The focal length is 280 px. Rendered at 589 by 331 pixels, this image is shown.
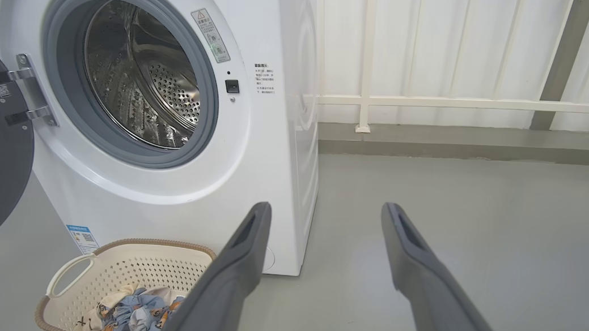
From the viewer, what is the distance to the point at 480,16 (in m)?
1.047

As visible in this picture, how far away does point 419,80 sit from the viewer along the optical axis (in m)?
1.202

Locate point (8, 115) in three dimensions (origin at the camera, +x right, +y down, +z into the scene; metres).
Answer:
(-0.492, -0.087, 0.495)

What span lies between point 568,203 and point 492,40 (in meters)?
0.689

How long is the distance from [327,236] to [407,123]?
2.829 feet

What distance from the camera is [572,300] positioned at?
0.544 m

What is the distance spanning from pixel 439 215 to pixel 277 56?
710mm

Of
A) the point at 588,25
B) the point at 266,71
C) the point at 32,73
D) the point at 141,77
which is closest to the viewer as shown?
the point at 266,71

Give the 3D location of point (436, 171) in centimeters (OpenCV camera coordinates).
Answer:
(56.4, 2.3, 108.5)

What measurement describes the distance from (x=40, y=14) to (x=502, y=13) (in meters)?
1.403

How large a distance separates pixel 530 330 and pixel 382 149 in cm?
84.0

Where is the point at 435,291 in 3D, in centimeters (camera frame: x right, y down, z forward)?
(3.4, 3.1, 6.6)

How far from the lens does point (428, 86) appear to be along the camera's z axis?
3.965 ft

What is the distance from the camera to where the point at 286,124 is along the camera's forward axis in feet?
1.526

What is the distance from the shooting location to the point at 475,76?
3.767 feet

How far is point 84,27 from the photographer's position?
527 mm

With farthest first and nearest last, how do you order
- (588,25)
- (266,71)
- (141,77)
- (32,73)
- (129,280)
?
(588,25) → (141,77) → (129,280) → (32,73) → (266,71)

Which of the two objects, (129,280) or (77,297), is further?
(129,280)

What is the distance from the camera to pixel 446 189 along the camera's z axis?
96.7 centimetres

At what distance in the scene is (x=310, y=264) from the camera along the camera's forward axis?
0.701 meters

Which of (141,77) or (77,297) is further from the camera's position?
(141,77)

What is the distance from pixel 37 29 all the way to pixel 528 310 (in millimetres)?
1062

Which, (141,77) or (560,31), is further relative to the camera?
(560,31)
